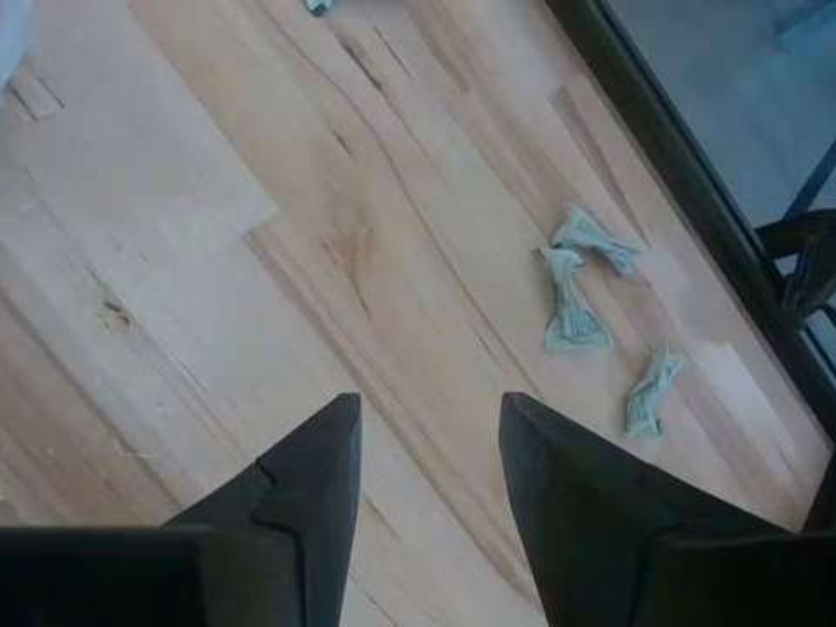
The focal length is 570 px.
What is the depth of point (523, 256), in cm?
28.1
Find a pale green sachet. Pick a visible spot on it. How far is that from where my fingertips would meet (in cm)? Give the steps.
Where the fingertips would meet: pixel (433, 412), depth ≈ 10.9 cm
Pale green sachet: pixel (575, 331), depth ≈ 27.7 cm
Forward = object depth - fingertip depth = 27.7 - 10.9 = 16.8 cm
Right of the fingertips ≈ 8.6 cm
Down from the fingertips ≈ -1.1 cm
Straight-line distance = sqrt(forward^2 + right^2 + down^2) = sqrt(16.8^2 + 8.6^2 + (-1.1)^2) = 18.9 cm
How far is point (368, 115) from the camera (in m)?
0.257
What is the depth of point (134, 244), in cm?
19.9
